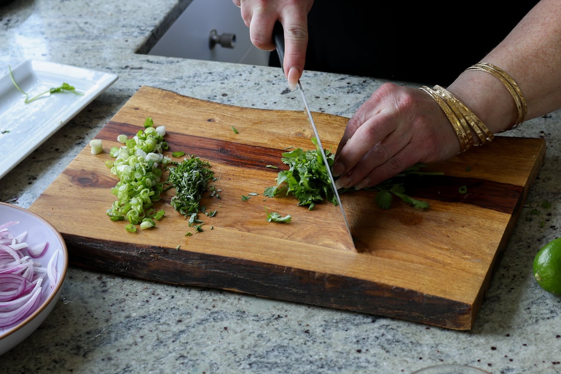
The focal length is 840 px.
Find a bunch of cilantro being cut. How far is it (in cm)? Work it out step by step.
Position in the image: (320, 184)
Edge pixels: (277, 176), (441, 173)
Size in the image = sqrt((441 - 277)**2 + (176 - 173)**2) = 164 px
Actual size ~ 15.1 cm
Distance = focal length * actual size / size in the image = 840 * 15.1 / 164 = 77.3 cm
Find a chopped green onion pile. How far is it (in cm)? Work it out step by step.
Position in the image: (138, 176)
Edge pixels: (131, 230), (148, 117)
Size in the image = sqrt((148 - 131)**2 + (230 - 117)**2) = 114 px
Actual size ~ 10.8 cm
Distance = focal length * actual size / size in the image = 840 * 10.8 / 114 = 79.6 cm
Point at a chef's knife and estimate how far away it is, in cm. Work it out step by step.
Position in the image: (306, 108)
Edge pixels: (276, 22), (353, 244)
Size in the image = sqrt((353 - 276)**2 + (244 - 22)**2) = 235 px
Actual size ~ 22.2 cm
Distance = focal length * actual size / size in the image = 840 * 22.2 / 235 = 79.4 cm
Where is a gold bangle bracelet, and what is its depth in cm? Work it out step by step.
Position in the image: (508, 87)
Edge pixels: (486, 62), (525, 115)
Size in the image = sqrt((525 - 486)**2 + (115 - 62)**2) = 66 px
Actual size ~ 6.1 cm
Distance = focal length * actual size / size in the image = 840 * 6.1 / 66 = 77.6 cm
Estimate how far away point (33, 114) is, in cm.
93.0
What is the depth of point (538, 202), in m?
0.79
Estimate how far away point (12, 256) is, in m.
0.70
